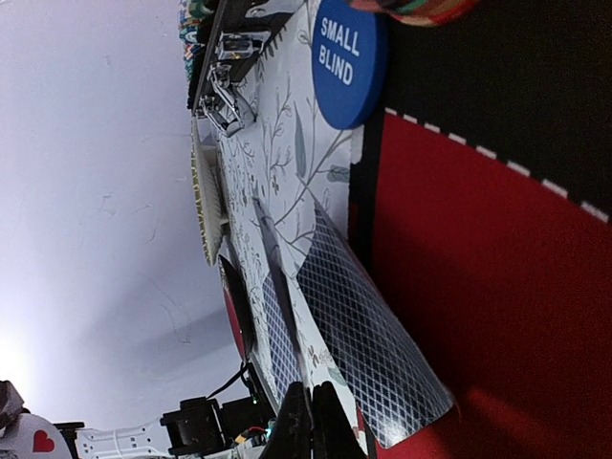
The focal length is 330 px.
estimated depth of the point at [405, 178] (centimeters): 7.6
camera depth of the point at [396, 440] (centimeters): 8.8
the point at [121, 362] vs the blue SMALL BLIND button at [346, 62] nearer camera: blue SMALL BLIND button at [346, 62]
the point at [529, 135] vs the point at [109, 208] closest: point at [529, 135]
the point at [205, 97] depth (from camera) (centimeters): 26.2
